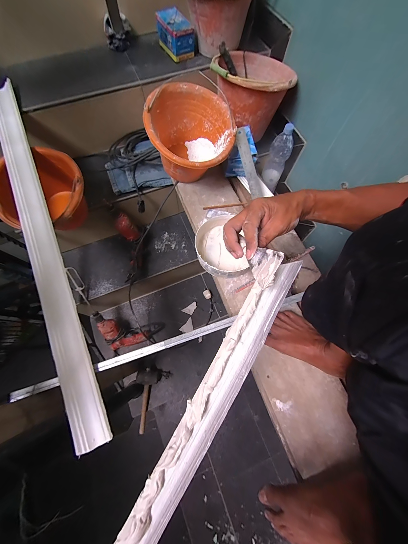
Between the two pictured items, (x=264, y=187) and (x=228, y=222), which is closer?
(x=228, y=222)

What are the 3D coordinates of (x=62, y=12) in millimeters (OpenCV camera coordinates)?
(-494, -903, 702)

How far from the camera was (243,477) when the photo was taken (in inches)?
47.02

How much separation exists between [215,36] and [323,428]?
3.996 feet

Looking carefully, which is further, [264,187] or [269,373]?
[264,187]

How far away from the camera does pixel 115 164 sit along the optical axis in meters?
0.79

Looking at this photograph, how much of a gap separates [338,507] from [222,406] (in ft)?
1.16

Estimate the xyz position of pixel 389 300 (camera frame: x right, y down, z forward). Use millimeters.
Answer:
(157, 24, 171)

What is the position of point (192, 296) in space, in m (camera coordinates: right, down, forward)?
(-0.061, 0.132, 1.065)

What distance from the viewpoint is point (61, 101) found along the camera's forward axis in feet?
2.21

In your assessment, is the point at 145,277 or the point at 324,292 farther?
the point at 145,277

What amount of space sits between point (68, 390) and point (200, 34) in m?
1.16

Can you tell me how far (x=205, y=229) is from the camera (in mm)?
606

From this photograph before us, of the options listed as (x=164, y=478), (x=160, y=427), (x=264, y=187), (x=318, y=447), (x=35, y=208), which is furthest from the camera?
(x=160, y=427)

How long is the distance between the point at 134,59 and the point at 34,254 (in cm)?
79.2

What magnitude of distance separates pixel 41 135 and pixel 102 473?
2078mm

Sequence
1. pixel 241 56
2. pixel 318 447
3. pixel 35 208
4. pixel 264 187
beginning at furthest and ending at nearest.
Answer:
pixel 241 56 → pixel 264 187 → pixel 35 208 → pixel 318 447

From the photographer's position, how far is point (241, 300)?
0.57 metres

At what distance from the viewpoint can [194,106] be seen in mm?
625

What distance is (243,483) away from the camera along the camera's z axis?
3.892ft

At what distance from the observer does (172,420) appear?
124.8 centimetres

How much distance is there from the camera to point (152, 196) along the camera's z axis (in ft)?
2.75

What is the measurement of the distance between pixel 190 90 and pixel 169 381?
4.172 ft
